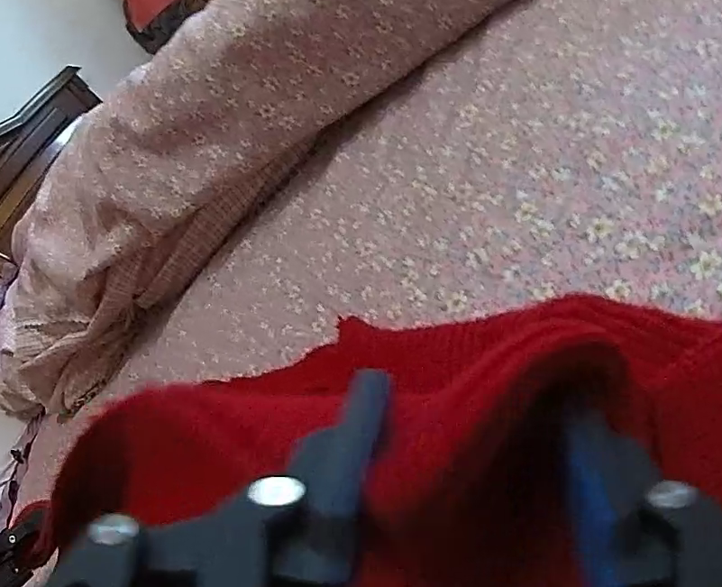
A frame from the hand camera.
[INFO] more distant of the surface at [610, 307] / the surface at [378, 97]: the surface at [378, 97]
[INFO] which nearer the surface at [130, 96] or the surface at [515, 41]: the surface at [515, 41]
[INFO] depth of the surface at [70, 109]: 184.2 centimetres
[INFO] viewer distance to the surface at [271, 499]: 8.1 centimetres
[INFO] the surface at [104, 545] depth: 7.3 centimetres
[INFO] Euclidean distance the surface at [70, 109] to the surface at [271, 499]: 221.0 centimetres
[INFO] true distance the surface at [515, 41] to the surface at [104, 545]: 34.8 centimetres
